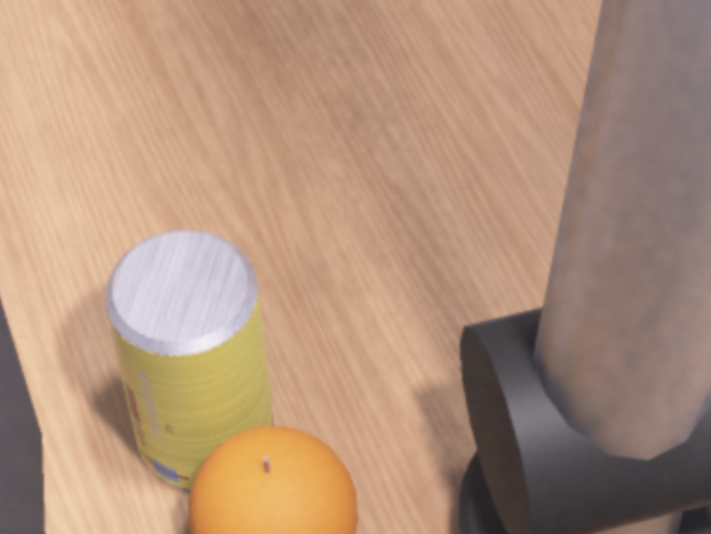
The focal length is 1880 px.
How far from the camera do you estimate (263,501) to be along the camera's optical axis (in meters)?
0.80

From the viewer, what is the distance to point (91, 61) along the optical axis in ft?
3.43

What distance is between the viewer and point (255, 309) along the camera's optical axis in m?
0.80

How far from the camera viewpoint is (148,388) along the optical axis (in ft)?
2.67

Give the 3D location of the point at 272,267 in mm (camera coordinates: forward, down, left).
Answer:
(958, 0, 42)

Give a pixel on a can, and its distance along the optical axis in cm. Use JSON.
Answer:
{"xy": [189, 348], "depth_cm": 78.6}

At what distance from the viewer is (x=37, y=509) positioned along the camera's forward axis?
0.74m

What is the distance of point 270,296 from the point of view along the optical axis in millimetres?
947

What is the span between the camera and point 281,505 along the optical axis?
2.627ft

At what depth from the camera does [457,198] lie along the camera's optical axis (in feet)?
3.22

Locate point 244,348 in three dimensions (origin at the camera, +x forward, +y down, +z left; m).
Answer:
(0.807, 0.035, 0.048)
